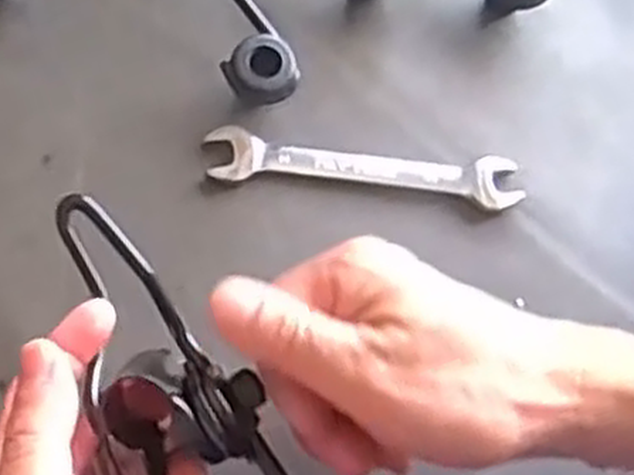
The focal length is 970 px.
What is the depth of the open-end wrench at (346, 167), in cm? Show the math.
Edge pixels: (203, 147), (509, 180)
Physical size parallel to the image plane ≈ 14.4 cm
Size in pixels = √((509 - 203)² + (180 - 147)²) = 308 px
Depth = focal length × physical size / size in pixels = 970 × 14.4 / 308 = 45.4 cm
